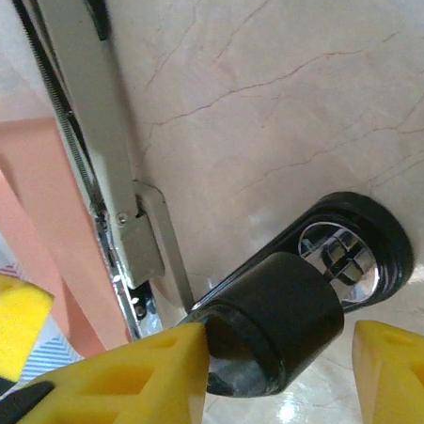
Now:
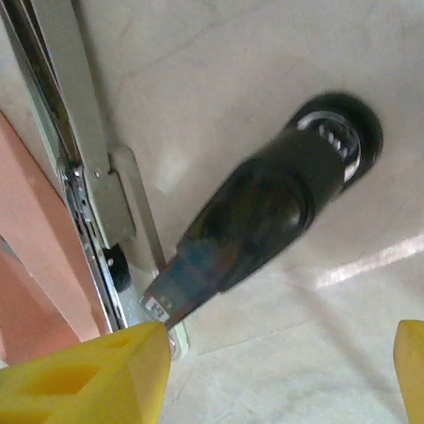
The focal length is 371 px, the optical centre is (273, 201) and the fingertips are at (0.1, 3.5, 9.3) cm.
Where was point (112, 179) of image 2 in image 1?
[140, 221]
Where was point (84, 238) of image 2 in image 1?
[115, 269]
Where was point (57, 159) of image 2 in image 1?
[90, 199]
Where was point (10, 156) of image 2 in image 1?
[67, 176]
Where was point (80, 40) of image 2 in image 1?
[109, 84]
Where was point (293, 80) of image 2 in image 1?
[314, 169]
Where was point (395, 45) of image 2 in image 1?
out of view
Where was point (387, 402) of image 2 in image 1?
out of view
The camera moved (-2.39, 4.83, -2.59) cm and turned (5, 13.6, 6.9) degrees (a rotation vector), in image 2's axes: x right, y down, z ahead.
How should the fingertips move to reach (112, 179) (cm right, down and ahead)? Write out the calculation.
Same point in image 1: (140, 221)
Lens distortion: small
Without the rotation = (140, 221) rotated by (-5, -13.6, -6.9) degrees = (33, 282)
Shift in y = 282 - 179 = 103 px
Pixels from centre = 282 - 201 = 81 px
Depth = (focal length * move down - pixels from centre * move ahead) / shift = (371 * 4.83 - 81 * (-2.59)) / 103 = (1791.93 - (-209.79)) / 103 = 2001.72 / 103 = 19.4 cm
Right of the camera = (x - centre x) * depth / focal length = (112 - 273) * 19.4 / 371 = -8.4 cm
Down from the camera = (y - centre y) * depth / focal length = (179 - 201) * 19.4 / 371 = -1.2 cm
From the fingertips = (right, down, depth) - fingertips = (-8.4, -1.2, 19.4) - (0.1, 3.5, 9.3) = (-8.5, -4.7, 10.1) cm
Is that point where the fingertips would close? no
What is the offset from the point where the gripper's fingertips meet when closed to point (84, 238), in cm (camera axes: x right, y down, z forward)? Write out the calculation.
Same point in image 1: (115, 269)
Lens distortion: small
Without the rotation = (115, 269) rotated by (-5, -13.6, -6.9) degrees = (5, 344)
Shift in y = 344 - 238 = 106 px
Pixels from centre = 344 - 201 = 143 px
Depth = (focal length * move down - pixels from centre * move ahead) / shift = (371 * 4.83 - 143 * (-2.59)) / 106 = (1791.93 - (-370.37)) / 106 = 2162.3 / 106 = 20.4 cm
Right of the camera = (x - centre x) * depth / focal length = (84 - 273) * 20.4 / 371 = -10.4 cm
Down from the camera = (y - centre y) * depth / focal length = (238 - 201) * 20.4 / 371 = 2.0 cm
From the fingertips = (right, down, depth) - fingertips = (-10.4, 2.0, 20.4) - (0.1, 3.5, 9.3) = (-10.5, -1.5, 11.1) cm
Is that point where the fingertips would close? no
